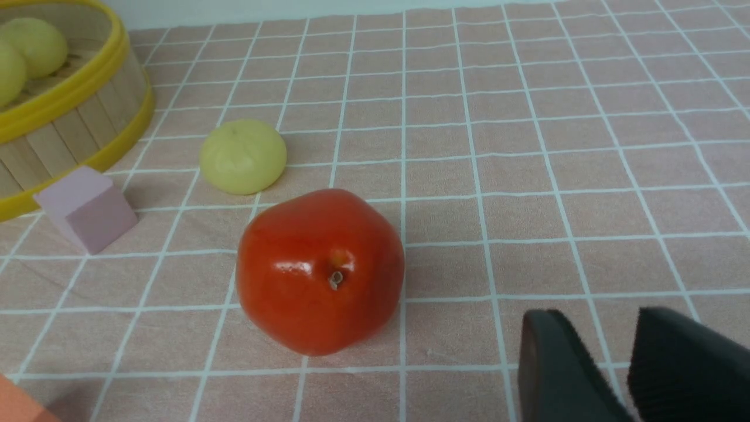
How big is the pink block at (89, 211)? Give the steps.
Real size ~ 4.7 cm
Edges: (63, 177), (113, 241)
Size in the image = sqrt((113 - 63)**2 + (241 - 177)**2) = 81 px
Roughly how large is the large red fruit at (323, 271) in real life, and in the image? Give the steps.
Real size ~ 7.7 cm
Edges: (240, 301), (401, 244)
Size in the image = sqrt((401 - 240)**2 + (301 - 244)**2) = 171 px
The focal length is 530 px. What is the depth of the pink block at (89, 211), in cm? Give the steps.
Depth = focal length * real size / size in the image = 530 * 4.7 / 81 = 30.8 cm
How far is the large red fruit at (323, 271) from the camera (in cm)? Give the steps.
Depth = focal length * real size / size in the image = 530 * 7.7 / 171 = 23.9 cm
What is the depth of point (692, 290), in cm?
27.9
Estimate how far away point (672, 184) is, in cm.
33.4
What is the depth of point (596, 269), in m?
0.293
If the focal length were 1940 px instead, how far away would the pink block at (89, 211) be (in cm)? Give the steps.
Depth = focal length * real size / size in the image = 1940 * 4.7 / 81 = 112.6 cm
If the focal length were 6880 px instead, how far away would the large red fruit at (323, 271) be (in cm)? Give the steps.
Depth = focal length * real size / size in the image = 6880 * 7.7 / 171 = 309.8 cm
